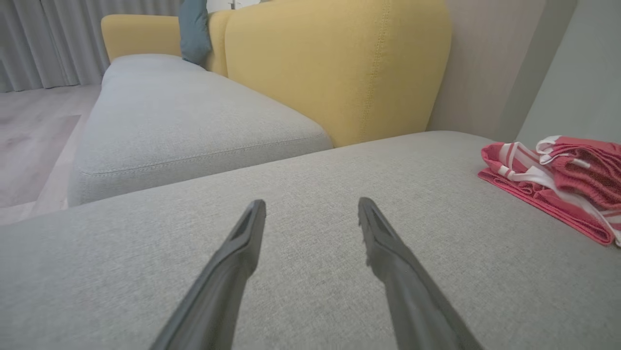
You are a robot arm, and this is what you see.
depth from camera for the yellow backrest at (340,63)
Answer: 59.9 cm.
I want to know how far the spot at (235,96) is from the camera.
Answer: 74.7 cm.
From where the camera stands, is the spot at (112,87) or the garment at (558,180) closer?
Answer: The garment at (558,180).
